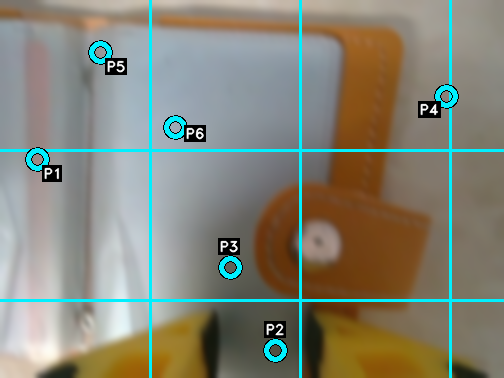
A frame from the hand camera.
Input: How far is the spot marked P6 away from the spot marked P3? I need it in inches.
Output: Estimated: 1.5 in.
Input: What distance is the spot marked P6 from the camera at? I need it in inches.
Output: About 3.5 in from the camera.
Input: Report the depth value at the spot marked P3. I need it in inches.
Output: Depth: 3.6 in.
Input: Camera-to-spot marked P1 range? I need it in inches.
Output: That's 3.7 in.
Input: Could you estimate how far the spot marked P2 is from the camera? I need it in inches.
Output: Estimated at 3.6 in.
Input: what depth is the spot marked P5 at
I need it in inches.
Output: Depth: 3.7 in.
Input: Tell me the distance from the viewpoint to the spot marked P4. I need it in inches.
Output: Roughly 3.2 in.
